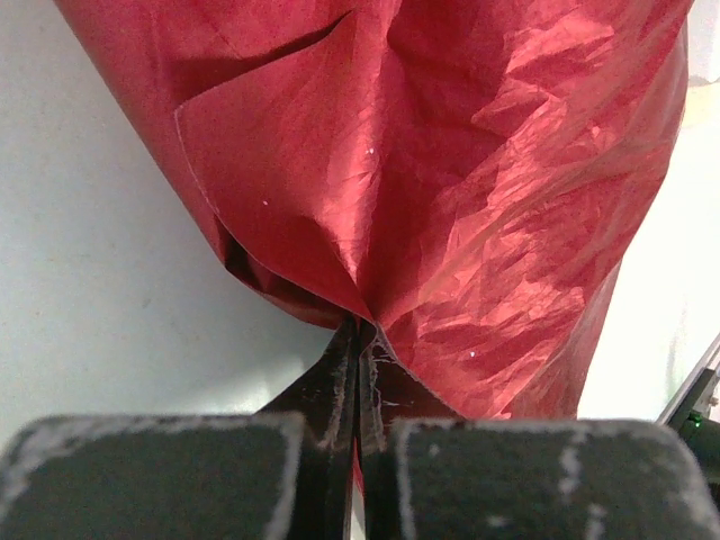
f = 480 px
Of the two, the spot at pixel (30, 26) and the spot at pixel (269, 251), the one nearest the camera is the spot at pixel (30, 26).
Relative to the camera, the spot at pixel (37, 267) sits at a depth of 9.5 centimeters.
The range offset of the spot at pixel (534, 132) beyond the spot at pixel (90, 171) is 5.6 centimeters.
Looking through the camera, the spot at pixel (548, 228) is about 18.4 centimeters away.
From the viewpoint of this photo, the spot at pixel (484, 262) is 16.9 centimeters away.
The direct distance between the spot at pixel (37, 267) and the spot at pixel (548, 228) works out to 16.3 centimeters.
